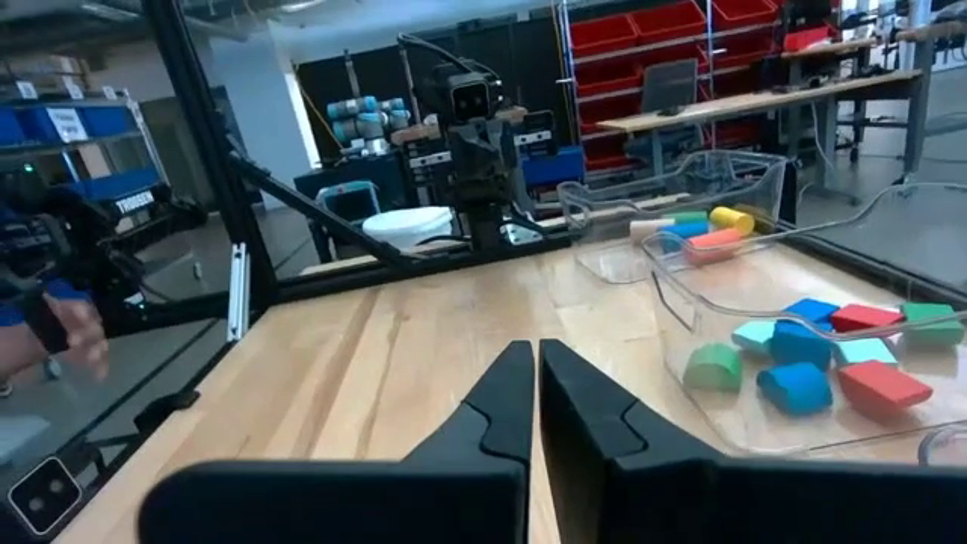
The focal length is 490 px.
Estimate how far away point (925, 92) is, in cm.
294.7
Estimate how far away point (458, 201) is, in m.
0.731
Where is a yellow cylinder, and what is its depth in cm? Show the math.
Position in the image: (727, 218)
Opposite edges: (710, 214), (752, 227)
Size in pixels = √((752 − 710)² + (227 − 214)²) = 44 px
Physical size ≈ 5.7 cm
Depth = focal length × physical size / size in pixels = 490 × 5.7 / 44 = 63.5 cm
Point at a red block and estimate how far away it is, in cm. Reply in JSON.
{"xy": [881, 390], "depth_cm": 30.7}
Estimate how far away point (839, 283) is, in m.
0.490
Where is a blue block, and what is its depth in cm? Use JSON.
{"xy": [797, 346], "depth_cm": 36.7}
